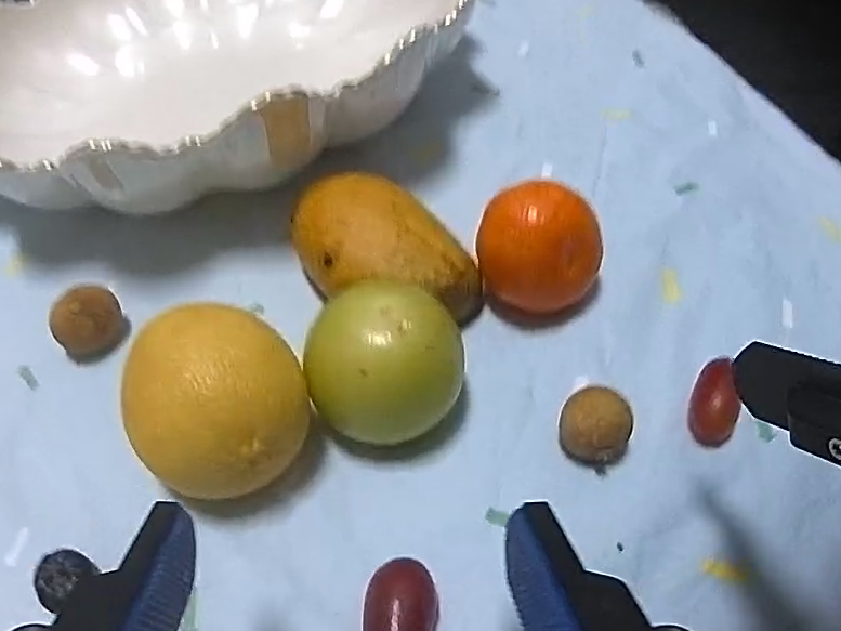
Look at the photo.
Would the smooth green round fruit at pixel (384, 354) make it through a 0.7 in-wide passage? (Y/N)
N

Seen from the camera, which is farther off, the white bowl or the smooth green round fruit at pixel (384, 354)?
white bowl

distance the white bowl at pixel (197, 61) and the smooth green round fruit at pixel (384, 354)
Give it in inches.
10.6

